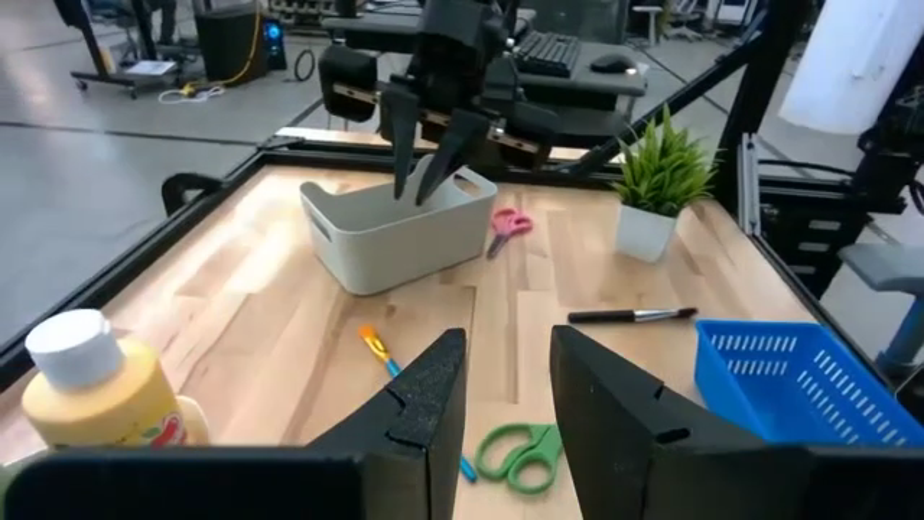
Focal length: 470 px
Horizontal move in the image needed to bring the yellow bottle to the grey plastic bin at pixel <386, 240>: right.
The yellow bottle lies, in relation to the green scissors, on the left side of it in the image.
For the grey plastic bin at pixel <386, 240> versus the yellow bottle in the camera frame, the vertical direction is up.
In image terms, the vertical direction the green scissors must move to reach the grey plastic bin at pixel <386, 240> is up.
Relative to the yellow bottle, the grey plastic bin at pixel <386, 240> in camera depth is farther.
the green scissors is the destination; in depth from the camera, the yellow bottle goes farther
